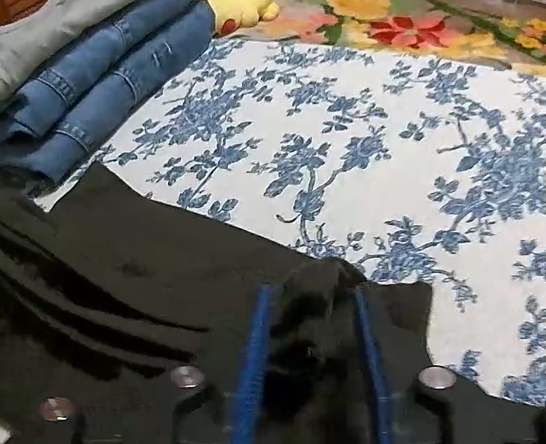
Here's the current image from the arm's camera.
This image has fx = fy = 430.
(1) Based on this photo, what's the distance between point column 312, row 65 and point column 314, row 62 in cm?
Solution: 0.7 cm
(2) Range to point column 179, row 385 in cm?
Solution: 7.6 cm
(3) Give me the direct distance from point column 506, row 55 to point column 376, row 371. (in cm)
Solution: 106.5 cm
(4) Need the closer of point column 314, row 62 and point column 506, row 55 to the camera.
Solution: point column 314, row 62
